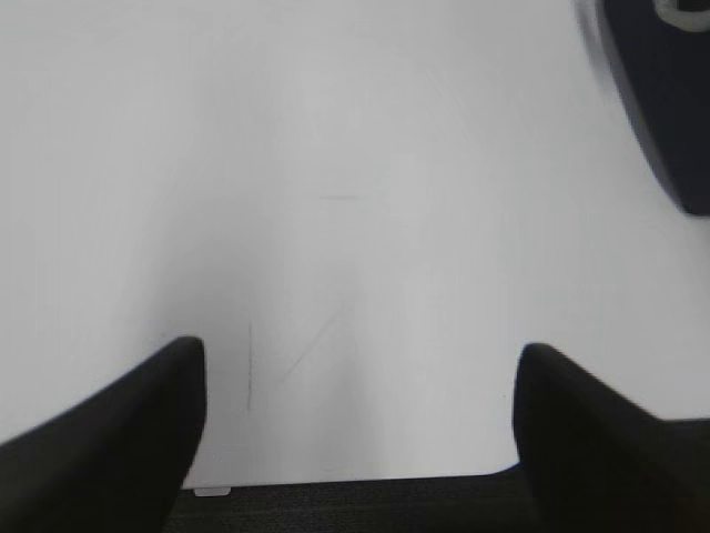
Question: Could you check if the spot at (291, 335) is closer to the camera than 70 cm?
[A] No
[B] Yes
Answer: B

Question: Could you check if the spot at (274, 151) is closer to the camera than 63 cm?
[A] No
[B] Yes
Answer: B

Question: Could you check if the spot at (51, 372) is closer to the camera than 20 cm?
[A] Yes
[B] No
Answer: B

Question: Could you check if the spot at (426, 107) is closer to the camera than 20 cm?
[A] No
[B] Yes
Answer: A

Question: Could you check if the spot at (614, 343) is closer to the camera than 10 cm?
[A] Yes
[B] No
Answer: B

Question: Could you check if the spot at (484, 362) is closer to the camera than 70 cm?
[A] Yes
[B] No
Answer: A

